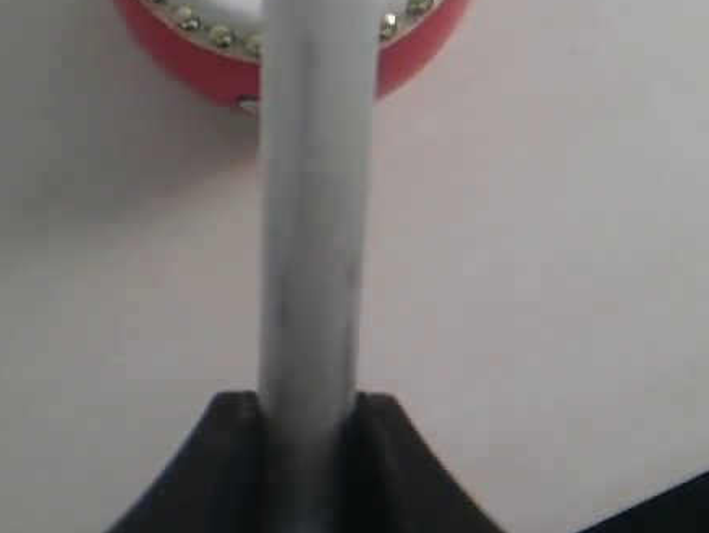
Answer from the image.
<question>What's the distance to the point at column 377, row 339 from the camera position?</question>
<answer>~13.1 in</answer>
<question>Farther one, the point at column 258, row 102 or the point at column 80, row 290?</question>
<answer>The point at column 80, row 290</answer>
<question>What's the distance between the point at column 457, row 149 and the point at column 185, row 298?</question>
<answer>~5.1 in</answer>
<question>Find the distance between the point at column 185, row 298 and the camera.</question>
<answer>~12.9 in</answer>
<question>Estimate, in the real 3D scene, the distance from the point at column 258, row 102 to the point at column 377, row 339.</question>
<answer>~4.6 in</answer>
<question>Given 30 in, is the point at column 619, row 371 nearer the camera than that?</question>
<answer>Yes</answer>
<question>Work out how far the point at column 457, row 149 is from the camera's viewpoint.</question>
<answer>~13.2 in</answer>
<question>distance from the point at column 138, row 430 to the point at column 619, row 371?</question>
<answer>~7.9 in</answer>
